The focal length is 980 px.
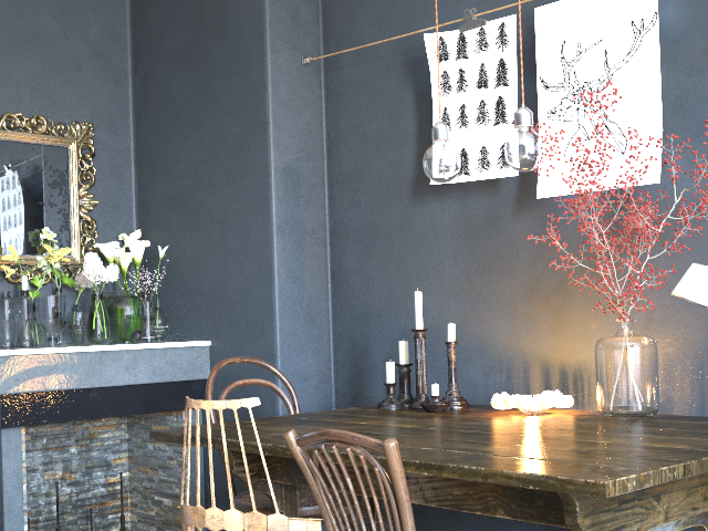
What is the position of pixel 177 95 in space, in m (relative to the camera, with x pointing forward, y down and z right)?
(4.60, -0.79, -0.82)

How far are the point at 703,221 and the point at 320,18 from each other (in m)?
2.02

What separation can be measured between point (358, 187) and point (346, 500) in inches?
89.6

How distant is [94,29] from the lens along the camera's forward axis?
15.7 feet

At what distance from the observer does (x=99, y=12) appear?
4.82 meters

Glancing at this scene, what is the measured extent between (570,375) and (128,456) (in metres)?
2.34

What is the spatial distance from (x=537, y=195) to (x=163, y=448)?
218cm

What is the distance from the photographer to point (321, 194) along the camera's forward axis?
4.25 metres

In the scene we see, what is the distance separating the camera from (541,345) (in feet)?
11.2

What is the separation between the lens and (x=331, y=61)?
4262mm

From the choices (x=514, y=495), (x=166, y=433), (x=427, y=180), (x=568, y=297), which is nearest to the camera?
(x=514, y=495)

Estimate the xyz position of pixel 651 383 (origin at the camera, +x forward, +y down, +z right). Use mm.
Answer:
(2817, 340, 855)

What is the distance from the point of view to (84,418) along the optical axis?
398cm

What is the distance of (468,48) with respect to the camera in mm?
3563

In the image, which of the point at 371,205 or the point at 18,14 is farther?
the point at 18,14

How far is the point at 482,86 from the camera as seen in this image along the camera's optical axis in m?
3.51

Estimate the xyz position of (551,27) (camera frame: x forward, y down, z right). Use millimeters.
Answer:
(3297, -790, 655)

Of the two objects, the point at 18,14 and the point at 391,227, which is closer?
the point at 391,227

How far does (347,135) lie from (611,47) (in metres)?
1.35

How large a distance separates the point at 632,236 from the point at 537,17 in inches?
31.9

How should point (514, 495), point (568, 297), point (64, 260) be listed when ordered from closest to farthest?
point (514, 495), point (568, 297), point (64, 260)

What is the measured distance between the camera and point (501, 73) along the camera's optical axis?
3448 millimetres

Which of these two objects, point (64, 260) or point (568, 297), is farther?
point (64, 260)
